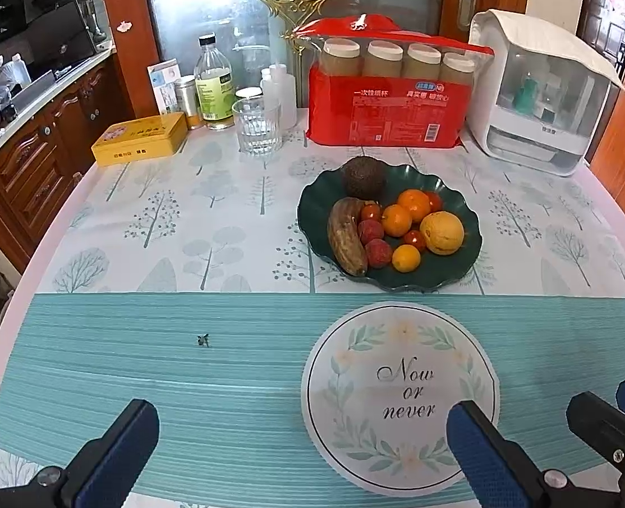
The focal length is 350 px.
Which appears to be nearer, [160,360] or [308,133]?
[160,360]

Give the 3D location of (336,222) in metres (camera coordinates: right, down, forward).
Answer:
(0.028, -0.037, 0.399)

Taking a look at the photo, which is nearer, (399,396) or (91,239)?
(399,396)

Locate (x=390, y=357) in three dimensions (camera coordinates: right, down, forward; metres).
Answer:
(0.079, 0.102, 0.331)

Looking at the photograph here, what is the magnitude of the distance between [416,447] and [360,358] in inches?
4.14

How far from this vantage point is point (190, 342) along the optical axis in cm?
34.1

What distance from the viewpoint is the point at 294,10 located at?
58.7 cm

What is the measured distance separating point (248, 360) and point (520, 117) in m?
0.602

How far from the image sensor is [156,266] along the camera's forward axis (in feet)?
1.353

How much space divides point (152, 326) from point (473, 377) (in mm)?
356

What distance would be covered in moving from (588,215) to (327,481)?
65.1 centimetres

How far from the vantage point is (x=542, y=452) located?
251 mm

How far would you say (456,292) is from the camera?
388 mm

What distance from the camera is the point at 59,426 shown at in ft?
0.862

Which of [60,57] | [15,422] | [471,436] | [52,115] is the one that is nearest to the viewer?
[471,436]

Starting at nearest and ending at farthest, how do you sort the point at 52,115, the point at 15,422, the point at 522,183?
1. the point at 15,422
2. the point at 522,183
3. the point at 52,115

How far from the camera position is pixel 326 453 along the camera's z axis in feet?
0.873

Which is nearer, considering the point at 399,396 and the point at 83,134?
the point at 399,396

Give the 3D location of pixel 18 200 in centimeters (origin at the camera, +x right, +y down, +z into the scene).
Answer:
(-119.2, -28.1, 102.5)

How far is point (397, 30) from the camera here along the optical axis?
45.4cm

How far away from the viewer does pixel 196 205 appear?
493mm

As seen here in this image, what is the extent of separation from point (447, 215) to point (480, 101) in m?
0.346

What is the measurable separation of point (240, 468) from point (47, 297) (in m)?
0.363
